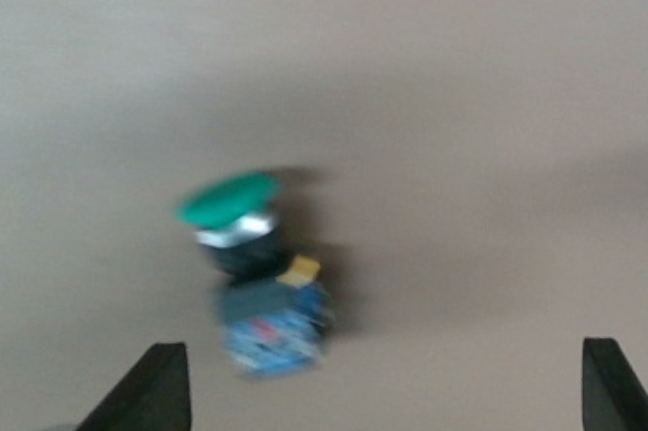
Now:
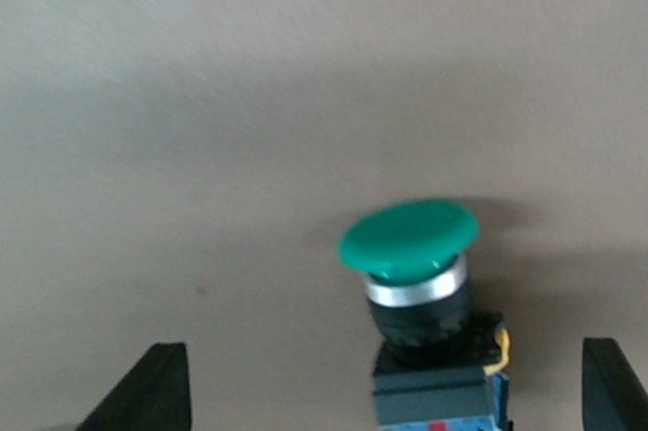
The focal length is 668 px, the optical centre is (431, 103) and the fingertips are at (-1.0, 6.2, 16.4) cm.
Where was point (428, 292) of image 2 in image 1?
[247, 235]
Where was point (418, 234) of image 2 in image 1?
[230, 195]
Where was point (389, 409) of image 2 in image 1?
[229, 317]
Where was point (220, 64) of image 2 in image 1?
[97, 95]
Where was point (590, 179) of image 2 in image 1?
[352, 145]
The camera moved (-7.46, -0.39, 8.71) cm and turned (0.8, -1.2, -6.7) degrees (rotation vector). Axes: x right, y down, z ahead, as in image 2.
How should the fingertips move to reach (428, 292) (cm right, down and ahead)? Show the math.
Same point in image 1: (247, 235)
Lens distortion: small
Without the rotation = (247, 235) rotated by (-0.8, 1.2, 6.7) degrees = (247, 222)
Shift in x = 247 - 428 = -181 px
Pixels from centre = 247 - 431 = -184 px
Depth = (focal length * move right - pixels from centre * move ahead) / shift = (668 * (-7.46) - (-184) * 8.71) / (-181) = (-4983.28 - (-1602.64)) / (-181) = -3380.64 / (-181) = 18.7 cm
Right of the camera = (x - centre x) * depth / focal length = (428 - 431) * 18.7 / 668 = -0.1 cm
Down from the camera = (y - centre y) * depth / focal length = (292 - 103) * 18.7 / 668 = 5.3 cm
From the fingertips = (right, down, depth) - fingertips = (-0.1, 5.3, 18.7) - (-1.0, 6.2, 16.4) = (0.9, -0.9, 2.3) cm
Between the fingers? no
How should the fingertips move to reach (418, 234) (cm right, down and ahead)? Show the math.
Same point in image 1: (230, 195)
Lens distortion: small
Without the rotation = (230, 195) rotated by (-0.8, 1.2, 6.7) degrees = (235, 181)
Shift in x = 235 - 418 = -183 px
Pixels from centre = 235 - 431 = -196 px
Depth = (focal length * move right - pixels from centre * move ahead) / shift = (668 * (-7.46) - (-196) * 8.71) / (-183) = (-4983.28 - (-1707.16)) / (-183) = -3276.12 / (-183) = 17.9 cm
Right of the camera = (x - centre x) * depth / focal length = (418 - 431) * 17.9 / 668 = -0.3 cm
Down from the camera = (y - centre y) * depth / focal length = (234 - 103) * 17.9 / 668 = 3.5 cm
From the fingertips = (right, down, depth) - fingertips = (-0.3, 3.5, 17.9) - (-1.0, 6.2, 16.4) = (0.7, -2.7, 1.5) cm
Between the fingers? no
